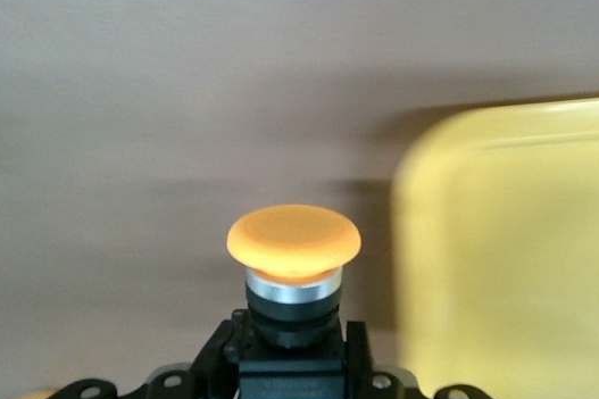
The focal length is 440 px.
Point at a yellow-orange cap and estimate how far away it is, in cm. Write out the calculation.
Location: (292, 244)
Endpoints: (227, 244), (360, 244)
Apparent size = 360 - 227 = 133 px
Physical size ≈ 3.9 cm
Depth = focal length · physical size / apparent size = 440 · 3.9 / 133 = 12.9 cm
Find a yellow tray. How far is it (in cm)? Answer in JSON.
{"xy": [540, 213], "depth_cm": 20.9}
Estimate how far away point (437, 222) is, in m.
0.18
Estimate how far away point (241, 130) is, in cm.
19.9
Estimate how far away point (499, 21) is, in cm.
18.2
